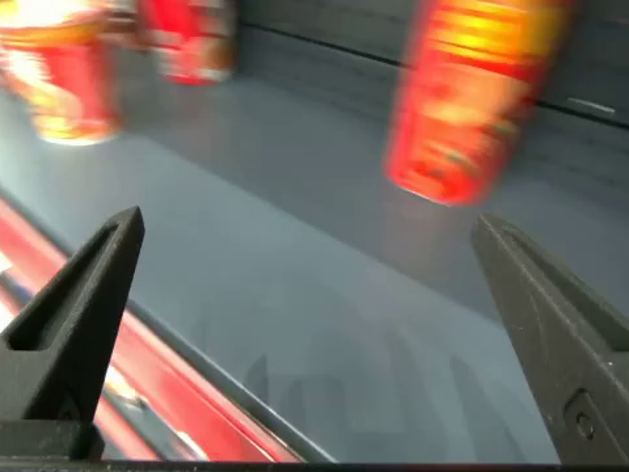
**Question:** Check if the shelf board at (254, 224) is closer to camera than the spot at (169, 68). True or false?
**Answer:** true

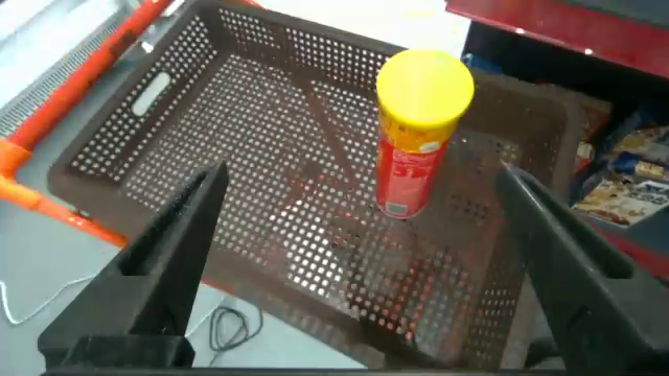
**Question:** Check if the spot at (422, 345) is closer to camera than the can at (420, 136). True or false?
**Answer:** false

